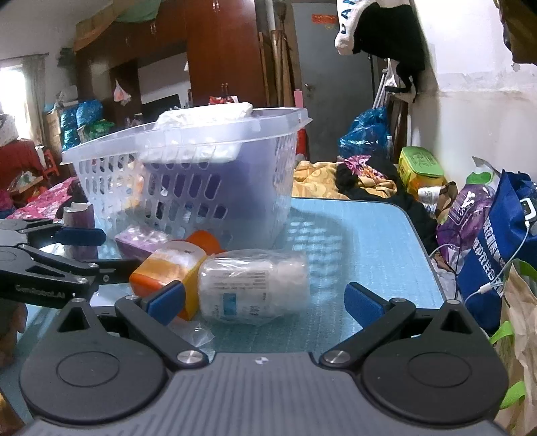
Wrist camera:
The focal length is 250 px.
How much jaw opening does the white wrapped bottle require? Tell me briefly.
7.0 cm
